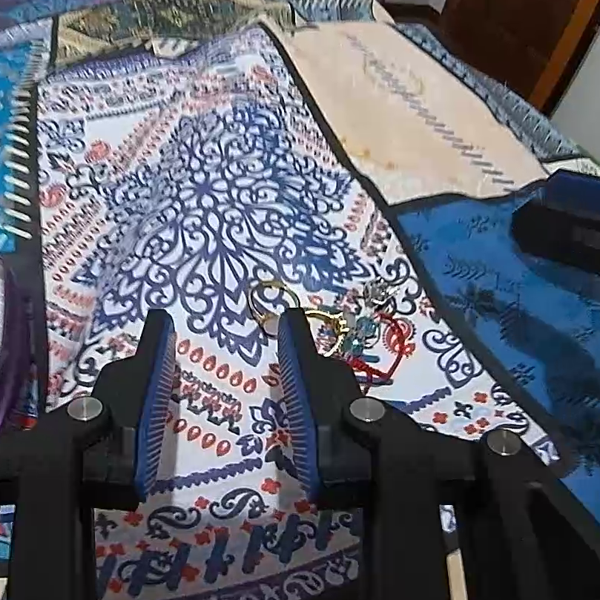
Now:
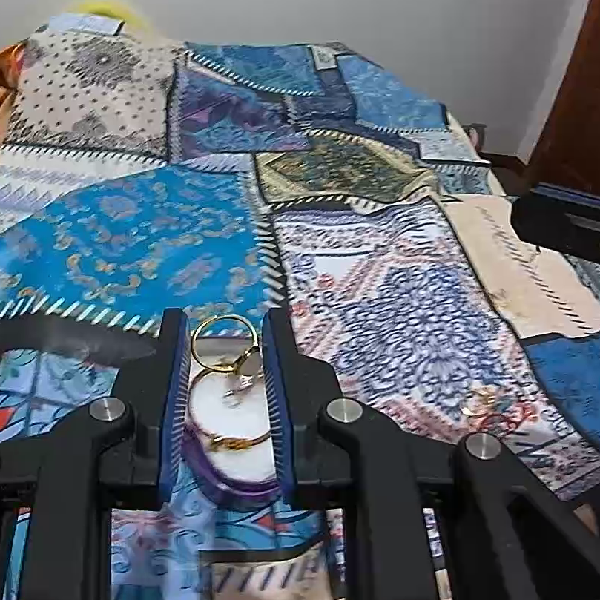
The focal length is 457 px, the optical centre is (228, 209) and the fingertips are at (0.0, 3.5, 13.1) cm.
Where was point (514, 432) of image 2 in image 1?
[374, 376]
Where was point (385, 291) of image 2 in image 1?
[166, 152]
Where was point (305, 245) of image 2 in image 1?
[76, 109]
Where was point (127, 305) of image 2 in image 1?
out of view
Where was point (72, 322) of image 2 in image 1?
out of view
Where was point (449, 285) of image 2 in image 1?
[258, 131]
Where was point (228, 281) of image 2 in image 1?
out of view
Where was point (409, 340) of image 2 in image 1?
[174, 226]
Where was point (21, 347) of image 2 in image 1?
out of view
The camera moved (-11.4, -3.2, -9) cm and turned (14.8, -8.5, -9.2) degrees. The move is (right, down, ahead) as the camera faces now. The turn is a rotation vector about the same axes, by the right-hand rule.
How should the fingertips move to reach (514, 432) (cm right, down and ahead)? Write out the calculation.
Same point in image 1: (374, 376)
Lens distortion: too large to triangulate
Estimated depth ≈ 20.3 cm
Right of the camera ≈ 16.6 cm
Down from the camera ≈ 13.0 cm
Offset = (right, down, depth) − fingertips = (16.6, 13.0, 20.3) − (0.0, 3.5, 13.1) = (16.6, 9.5, 7.2) cm
Between the fingers? no
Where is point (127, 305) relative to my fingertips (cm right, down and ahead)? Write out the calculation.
Same point in image 1: out of view, so can't triangulate
Estimated depth ≈ 29.3 cm
Right of the camera ≈ -6.7 cm
Down from the camera ≈ 6.4 cm
Offset = (right, down, depth) − fingertips = (-6.7, 6.4, 29.3) − (0.0, 3.5, 13.1) = (-6.7, 2.9, 16.2) cm
Between the fingers? no
